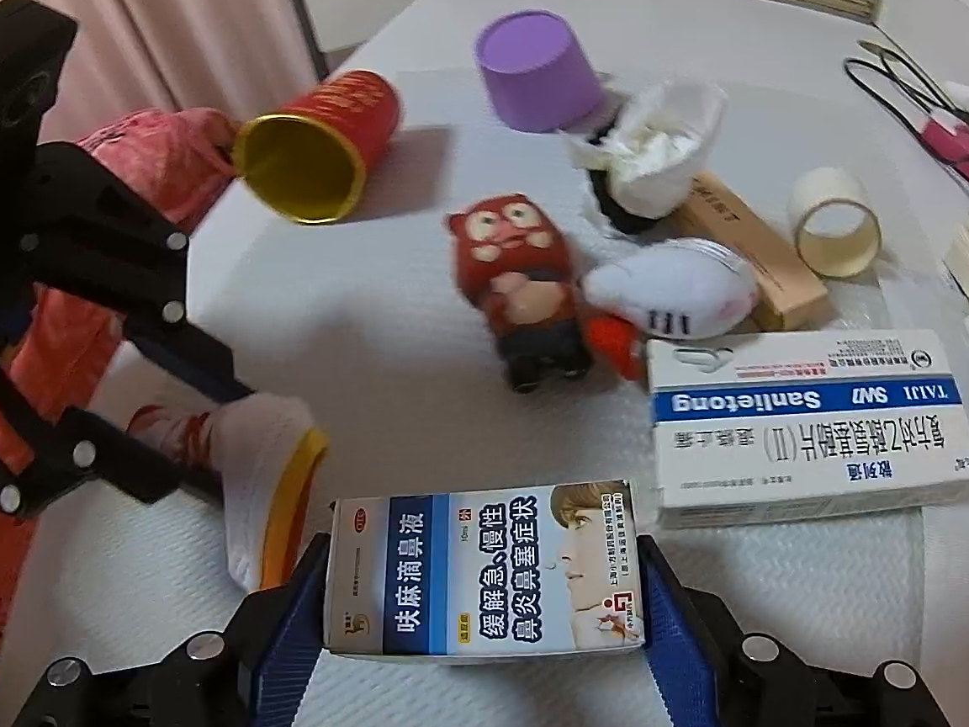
Question: For a viewer looking at a mirror reflection of this photo, which item sits on the right-hand side, the red cartoon figurine or the red paper cup at 307,156?
Answer: the red paper cup

Question: For someone facing the camera, would it be right to tell them the purple cup at 541,81 is on their right compared to the red paper cup at 307,156?
Answer: no

Question: If you read the image row by row starting at the top edge, which of the purple cup at 541,81 or the red cartoon figurine comes up first?
Answer: the purple cup

Question: Going from the bottom of the image toward the top, which do you get to later: the red cartoon figurine or the purple cup at 541,81?
Answer: the purple cup

